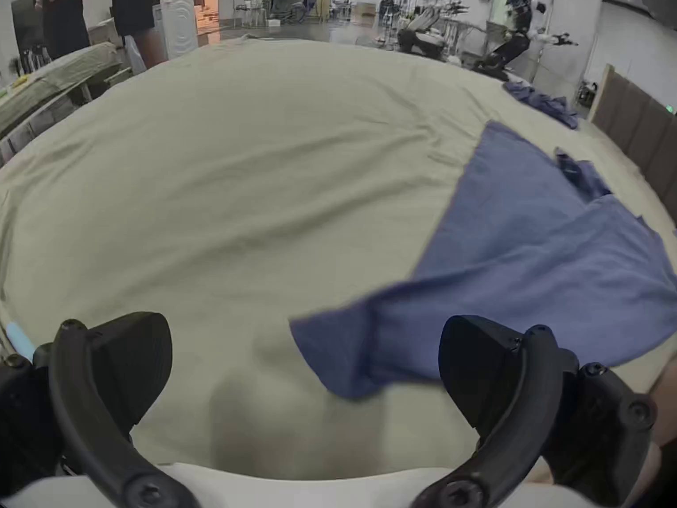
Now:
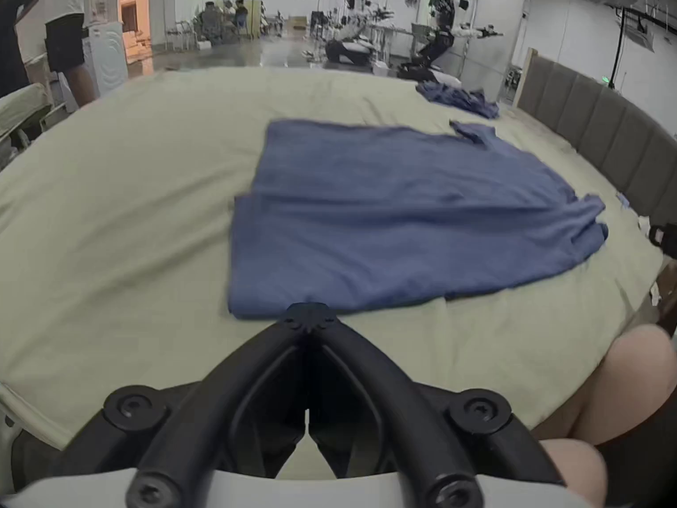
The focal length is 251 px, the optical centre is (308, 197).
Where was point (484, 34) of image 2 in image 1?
[559, 41]
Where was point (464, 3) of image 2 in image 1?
[541, 6]
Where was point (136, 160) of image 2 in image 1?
[257, 110]
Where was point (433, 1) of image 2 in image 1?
[511, 0]
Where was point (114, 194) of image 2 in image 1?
[238, 141]
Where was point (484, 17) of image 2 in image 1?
[558, 24]
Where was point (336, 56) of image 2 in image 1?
[408, 46]
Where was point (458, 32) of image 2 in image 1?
[534, 36]
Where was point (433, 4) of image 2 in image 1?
[510, 4]
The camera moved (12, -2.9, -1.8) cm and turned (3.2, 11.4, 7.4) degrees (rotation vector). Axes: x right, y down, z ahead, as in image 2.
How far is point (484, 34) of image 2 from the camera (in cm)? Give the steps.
Match in image 1: (559, 41)
Lens distortion: too large to triangulate
Depth ≈ 184.5 cm
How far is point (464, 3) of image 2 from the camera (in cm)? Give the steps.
Match in image 1: (541, 6)
Lens distortion: too large to triangulate
Depth ≈ 168.4 cm
